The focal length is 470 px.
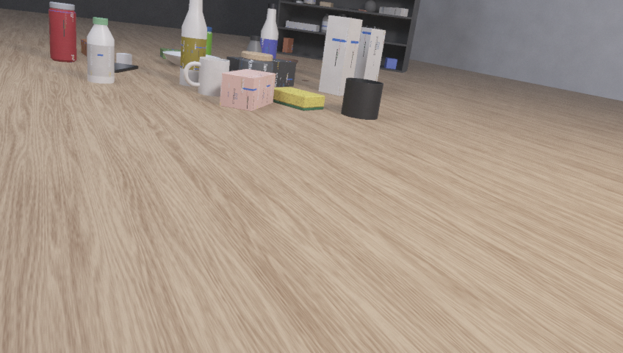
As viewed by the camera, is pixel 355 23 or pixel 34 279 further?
pixel 355 23

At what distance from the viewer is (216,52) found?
220.1cm

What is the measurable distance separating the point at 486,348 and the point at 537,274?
14.4cm

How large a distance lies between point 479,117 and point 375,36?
402 mm

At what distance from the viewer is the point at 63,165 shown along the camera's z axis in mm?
527

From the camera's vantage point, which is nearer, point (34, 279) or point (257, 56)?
point (34, 279)

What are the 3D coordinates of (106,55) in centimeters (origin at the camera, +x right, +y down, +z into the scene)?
(-44.6, -26.3, 103.1)

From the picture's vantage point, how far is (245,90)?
95.2cm

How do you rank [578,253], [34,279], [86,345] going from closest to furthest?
[86,345] < [34,279] < [578,253]

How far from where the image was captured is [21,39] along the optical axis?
1665 millimetres

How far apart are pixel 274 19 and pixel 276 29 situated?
3.4 centimetres

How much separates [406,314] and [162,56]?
5.100ft

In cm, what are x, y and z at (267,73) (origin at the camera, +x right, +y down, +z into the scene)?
(-9.6, -22.5, 104.0)

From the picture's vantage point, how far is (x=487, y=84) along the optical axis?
2493mm

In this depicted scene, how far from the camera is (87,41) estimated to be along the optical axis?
1.021 metres

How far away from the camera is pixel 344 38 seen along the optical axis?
1.303m

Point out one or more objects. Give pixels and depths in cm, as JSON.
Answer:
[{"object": "bottle", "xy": [100, 53], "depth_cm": 102.2}, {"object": "jar", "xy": [62, 32], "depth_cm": 124.5}, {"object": "cube", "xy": [124, 58], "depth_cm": 136.9}, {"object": "box", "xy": [247, 89], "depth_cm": 95.0}]

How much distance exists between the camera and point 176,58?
4.792 feet
